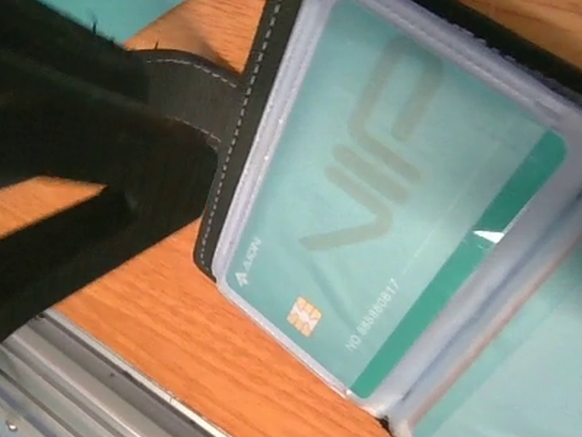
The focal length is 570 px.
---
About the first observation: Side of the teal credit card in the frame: right.
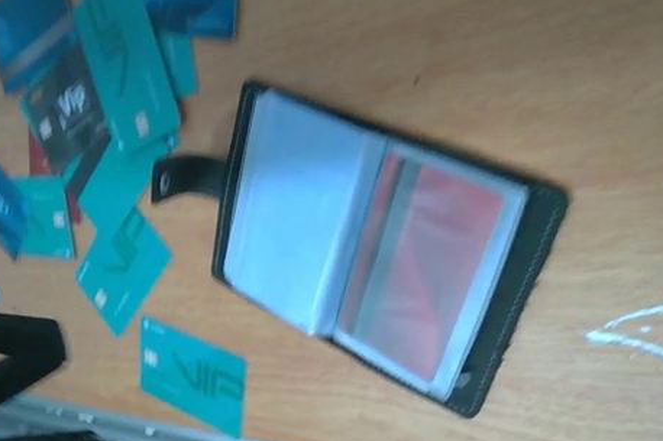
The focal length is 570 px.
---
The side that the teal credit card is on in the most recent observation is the left.
